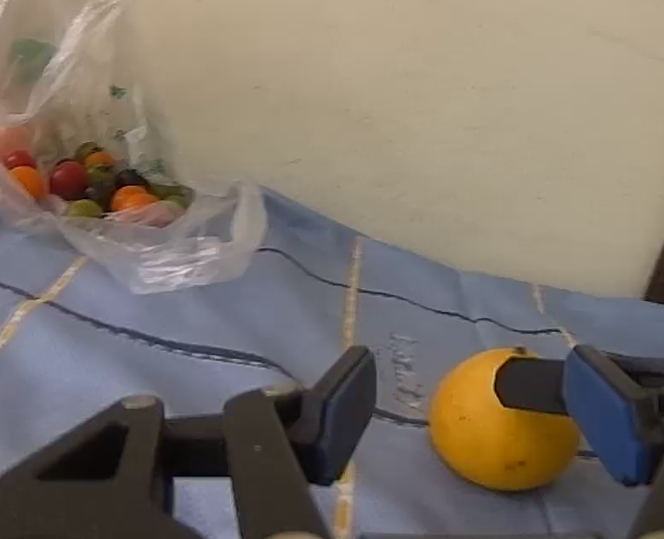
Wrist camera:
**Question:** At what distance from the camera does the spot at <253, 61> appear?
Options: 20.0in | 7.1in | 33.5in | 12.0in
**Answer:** 20.0in

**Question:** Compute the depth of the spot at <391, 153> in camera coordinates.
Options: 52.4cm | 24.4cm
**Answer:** 52.4cm

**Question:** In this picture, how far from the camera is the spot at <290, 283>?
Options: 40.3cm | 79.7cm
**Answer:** 40.3cm

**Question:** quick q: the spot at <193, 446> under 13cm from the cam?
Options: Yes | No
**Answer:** Yes

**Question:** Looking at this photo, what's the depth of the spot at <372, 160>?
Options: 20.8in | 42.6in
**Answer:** 20.8in

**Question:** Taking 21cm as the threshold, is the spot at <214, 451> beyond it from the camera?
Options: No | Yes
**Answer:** No

